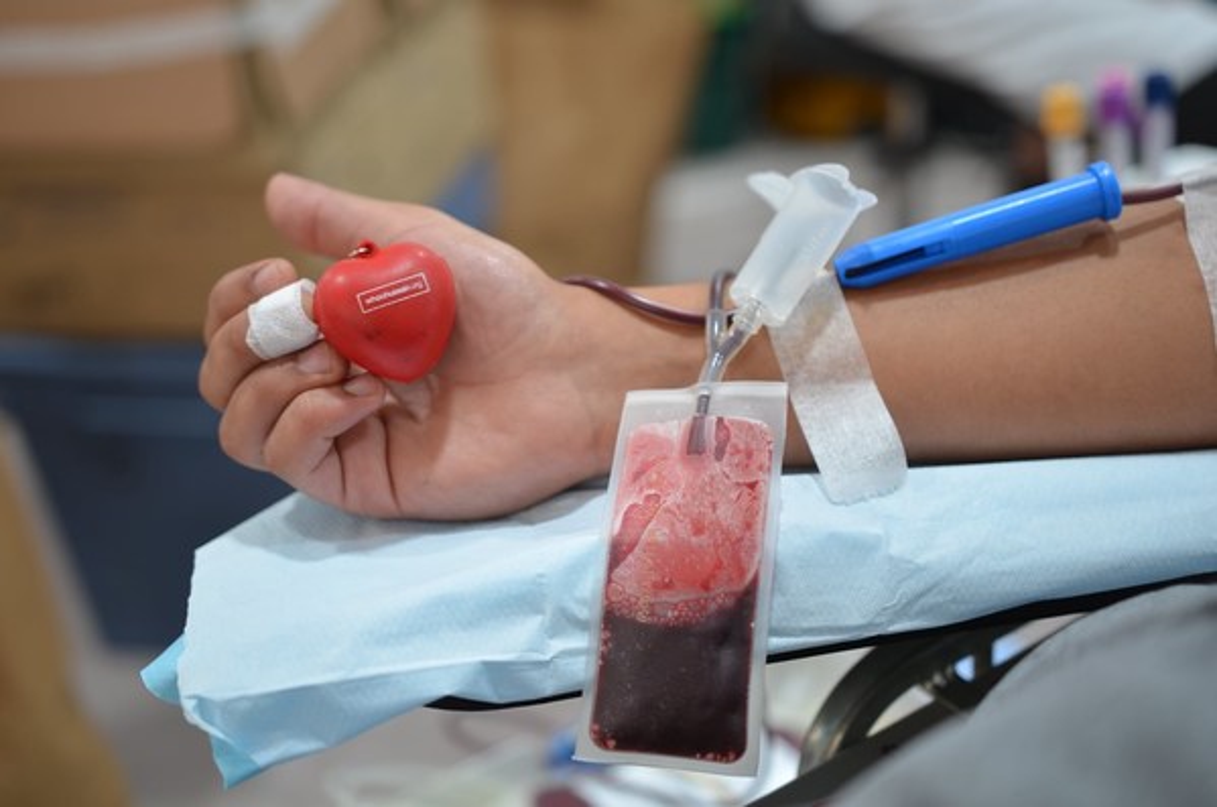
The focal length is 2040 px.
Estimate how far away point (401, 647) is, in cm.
64.2
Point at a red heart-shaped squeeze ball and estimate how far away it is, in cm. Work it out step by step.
Position in the image: (389, 309)
Opposite edges: (317, 283), (450, 332)
Apparent size = √((450 - 317)² + (332 - 283)²) = 142 px
Physical size ≈ 4.6 cm
Depth = focal length × physical size / apparent size = 2040 × 4.6 / 142 = 66.1 cm
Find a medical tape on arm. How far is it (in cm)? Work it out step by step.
Position in the image: (838, 397)
Opposite edges: (807, 291), (870, 497)
Apparent size = √((870 - 807)² + (497 - 291)²) = 215 px
Physical size ≈ 7.2 cm
Depth = focal length × physical size / apparent size = 2040 × 7.2 / 215 = 68.3 cm
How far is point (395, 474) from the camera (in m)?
0.703
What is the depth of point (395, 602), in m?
0.649
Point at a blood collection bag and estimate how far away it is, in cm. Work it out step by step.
Position in the image: (685, 582)
Opposite edges: (661, 765), (714, 387)
Apparent size = √((714 - 661)² + (765 - 387)²) = 382 px
Physical size ≈ 12.0 cm
Depth = focal length × physical size / apparent size = 2040 × 12.0 / 382 = 64.1 cm
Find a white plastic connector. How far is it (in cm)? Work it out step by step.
Position in the image: (797, 236)
Opposite edges: (756, 314), (838, 165)
Apparent size = √((838 - 756)² + (314 - 165)²) = 170 px
Physical size ≈ 5.7 cm
Depth = focal length × physical size / apparent size = 2040 × 5.7 / 170 = 68.4 cm
